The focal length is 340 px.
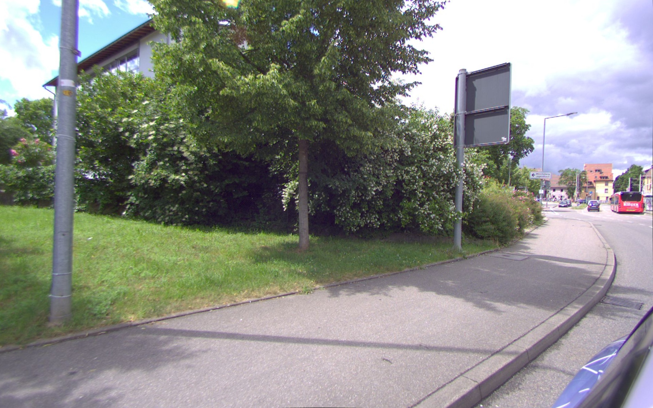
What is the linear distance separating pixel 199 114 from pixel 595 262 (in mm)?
9420

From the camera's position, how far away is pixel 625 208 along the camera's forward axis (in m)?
45.9

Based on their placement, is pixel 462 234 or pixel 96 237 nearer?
pixel 96 237

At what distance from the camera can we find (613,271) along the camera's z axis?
7.03m

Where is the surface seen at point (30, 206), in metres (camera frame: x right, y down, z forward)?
(-11.61, 0.24, 13.42)

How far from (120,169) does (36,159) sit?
3274 mm

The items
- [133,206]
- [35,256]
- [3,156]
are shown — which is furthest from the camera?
[3,156]

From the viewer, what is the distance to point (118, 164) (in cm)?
1201

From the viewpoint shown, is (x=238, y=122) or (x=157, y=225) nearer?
(x=238, y=122)

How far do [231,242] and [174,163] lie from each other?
13.7 feet

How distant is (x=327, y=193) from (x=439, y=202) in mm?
3296

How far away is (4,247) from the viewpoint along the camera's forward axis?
20.3 feet

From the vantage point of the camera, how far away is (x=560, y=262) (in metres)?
7.71

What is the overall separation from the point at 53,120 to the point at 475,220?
15.9 metres

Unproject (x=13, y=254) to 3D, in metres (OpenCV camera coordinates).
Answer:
(-5.13, 0.86, 5.61)

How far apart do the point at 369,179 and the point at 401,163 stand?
5.80ft

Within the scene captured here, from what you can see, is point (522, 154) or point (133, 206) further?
point (522, 154)

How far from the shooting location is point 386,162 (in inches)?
373

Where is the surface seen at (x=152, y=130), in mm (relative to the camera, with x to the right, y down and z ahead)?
(-5257, -2091, 10467)

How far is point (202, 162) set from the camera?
10.6m

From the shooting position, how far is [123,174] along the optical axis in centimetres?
1222

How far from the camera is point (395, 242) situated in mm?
9691

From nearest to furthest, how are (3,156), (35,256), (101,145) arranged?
1. (35,256)
2. (101,145)
3. (3,156)
